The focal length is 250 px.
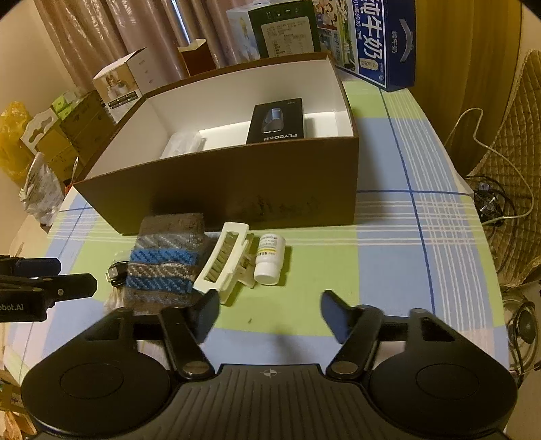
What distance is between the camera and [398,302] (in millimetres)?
208

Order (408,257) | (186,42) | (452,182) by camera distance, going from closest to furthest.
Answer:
(408,257)
(452,182)
(186,42)

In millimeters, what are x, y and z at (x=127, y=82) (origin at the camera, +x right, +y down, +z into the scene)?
(-366, -359, 504)

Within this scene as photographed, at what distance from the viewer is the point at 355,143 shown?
18.3 centimetres

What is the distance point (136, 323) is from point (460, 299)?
0.872ft

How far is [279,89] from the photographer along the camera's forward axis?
382 mm

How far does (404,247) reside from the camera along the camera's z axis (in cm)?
24.0

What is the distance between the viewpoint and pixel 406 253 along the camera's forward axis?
0.774ft

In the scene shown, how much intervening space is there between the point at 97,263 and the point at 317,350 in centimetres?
33.8

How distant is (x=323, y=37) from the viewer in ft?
1.651

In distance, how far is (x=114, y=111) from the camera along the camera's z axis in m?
0.572

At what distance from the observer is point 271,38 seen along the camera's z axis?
378mm

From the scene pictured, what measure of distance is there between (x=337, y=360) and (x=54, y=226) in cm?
63.0

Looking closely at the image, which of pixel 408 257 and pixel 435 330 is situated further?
pixel 408 257

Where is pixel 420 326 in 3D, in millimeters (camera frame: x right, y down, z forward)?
(51, 35, 69)

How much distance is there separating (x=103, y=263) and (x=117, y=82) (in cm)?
48.4

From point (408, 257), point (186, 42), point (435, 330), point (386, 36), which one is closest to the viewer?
point (435, 330)

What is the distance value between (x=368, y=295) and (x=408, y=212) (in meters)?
0.114

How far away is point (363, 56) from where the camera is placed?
16.70 inches

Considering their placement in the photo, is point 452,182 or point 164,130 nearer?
point 452,182

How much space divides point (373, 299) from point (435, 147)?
263mm

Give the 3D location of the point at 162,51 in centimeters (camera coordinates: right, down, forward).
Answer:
(-64.4, -102.6, 117.5)

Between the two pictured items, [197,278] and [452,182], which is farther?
[452,182]
